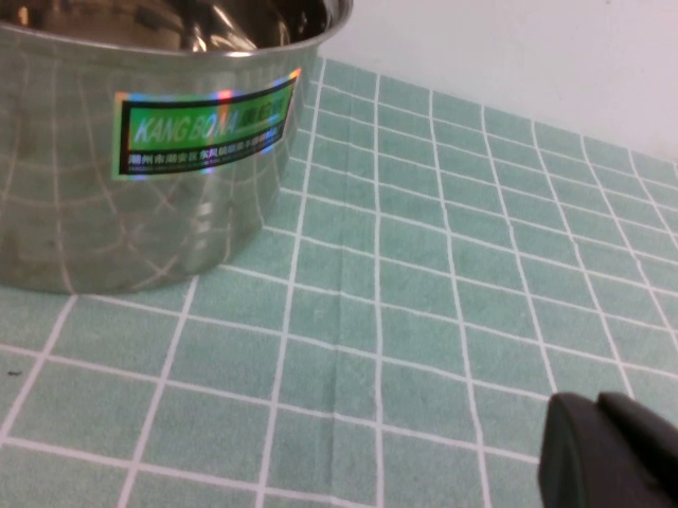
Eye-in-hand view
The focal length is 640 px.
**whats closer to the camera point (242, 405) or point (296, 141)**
Depth-wise, of point (242, 405) and point (296, 141), the nearer is point (242, 405).

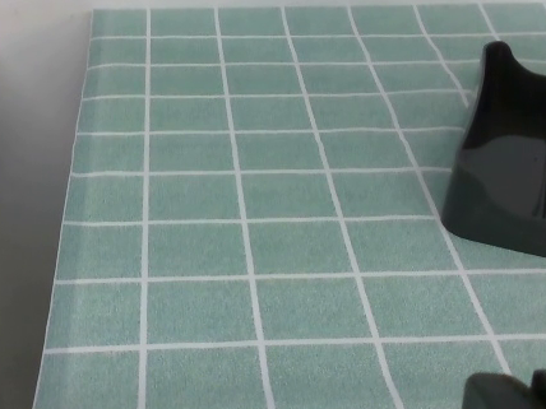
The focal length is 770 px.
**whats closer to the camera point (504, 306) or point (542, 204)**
Depth-wise, of point (504, 306) and point (542, 204), the nearer is point (504, 306).

